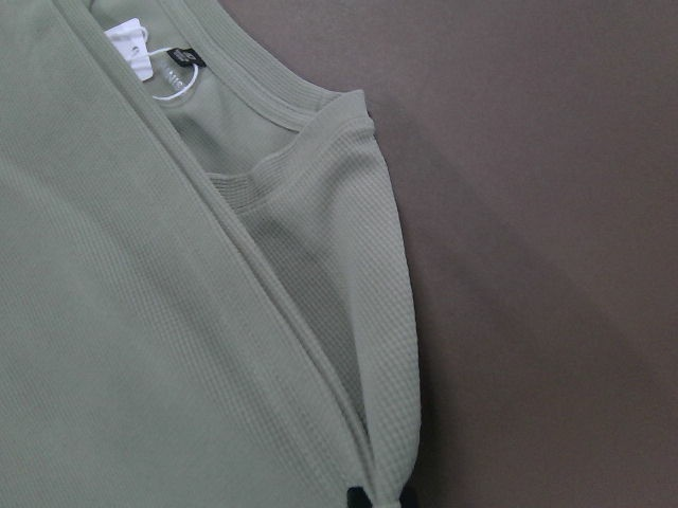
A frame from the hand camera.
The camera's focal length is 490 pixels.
Compare the depth of the point at column 34, row 164 and the point at column 170, row 400; which is closer to the camera?
The point at column 170, row 400
quick check: the point at column 410, row 450 or the point at column 66, row 418 closer to cam?
The point at column 410, row 450
How far away does the point at column 188, row 245 sit from the point where this was shot (millimetres)? No need to be exact.
216 millimeters
What's the range from the camera to the point at column 514, row 359 (millimetres)? No need to be exact.
202 millimeters
